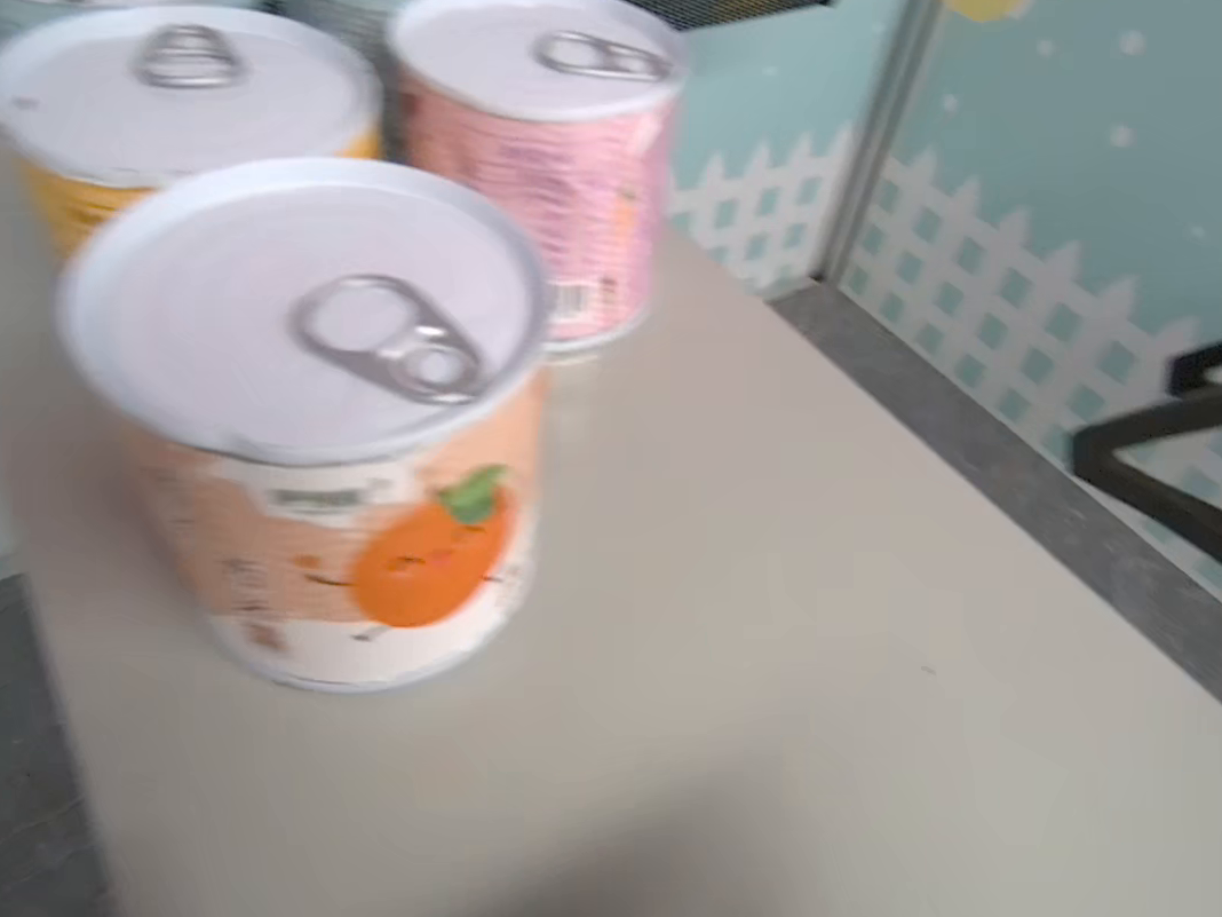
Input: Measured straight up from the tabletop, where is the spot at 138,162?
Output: about 6.0 centimeters
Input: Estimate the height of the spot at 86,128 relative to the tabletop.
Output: about 6.0 centimeters
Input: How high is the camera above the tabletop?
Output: about 13.9 centimeters
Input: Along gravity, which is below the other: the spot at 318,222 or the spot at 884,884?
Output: the spot at 884,884
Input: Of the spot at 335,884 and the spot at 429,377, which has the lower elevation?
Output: the spot at 335,884
